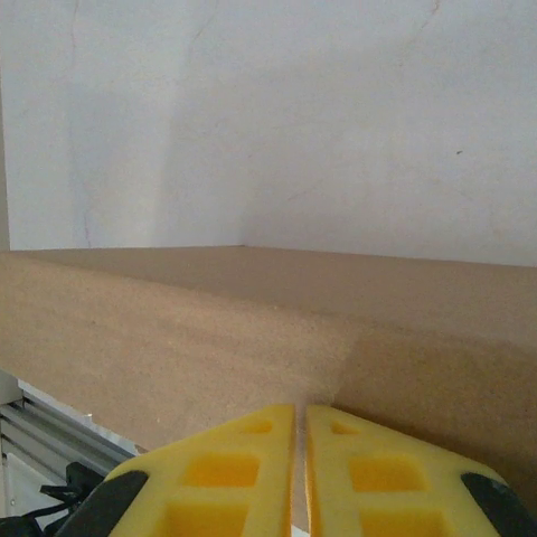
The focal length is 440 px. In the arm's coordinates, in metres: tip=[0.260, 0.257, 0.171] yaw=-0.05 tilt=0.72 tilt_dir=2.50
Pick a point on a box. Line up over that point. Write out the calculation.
Box: pixel (276, 336)
Where the gripper would land: (487, 313)
Gap right in the picture: about -0.012 m
Gap up in the picture: about 0.017 m (measured in the arm's xy plane; from this camera angle, the point appears below the landing spot)
Picture right, in the arm's axes = (cos(yaw), sin(yaw)) = (cos(-0.05), sin(-0.05)) = (0.999, -0.050)
Picture up, in the arm's axes = (-sin(yaw), cos(yaw)) = (0.050, 0.999)
Move = gap right * picture right + gap up * picture up = -0.012 * (0.999, -0.050) + 0.017 * (0.050, 0.999) = (-0.011, 0.018) m
Goal = tip + move = (0.260, 0.257) + (-0.011, 0.018) = (0.249, 0.275) m
Distance to move = sqrt((-0.011)^2 + 0.018^2) = 0.021 m
Lined up before moving (within 0.02 m)? 0.021 >= 0.02, so no
